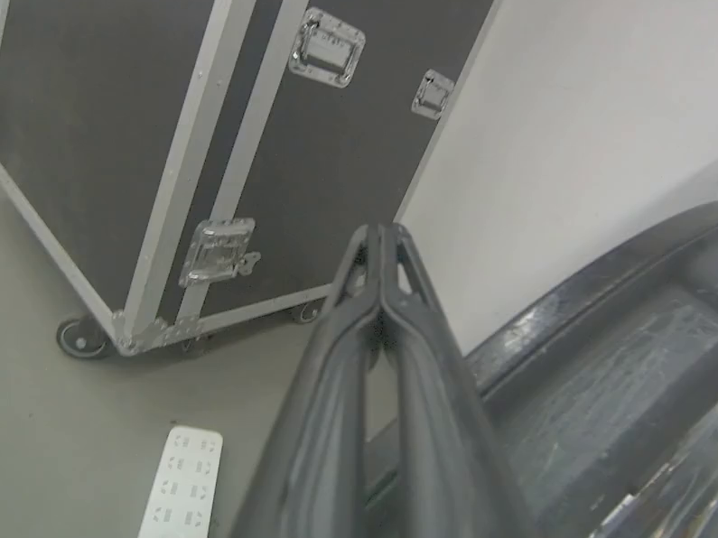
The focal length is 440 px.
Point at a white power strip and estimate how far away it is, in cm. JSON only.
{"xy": [178, 490], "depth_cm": 71.8}
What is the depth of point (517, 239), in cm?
111.1
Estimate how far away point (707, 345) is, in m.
0.135
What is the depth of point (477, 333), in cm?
115.8
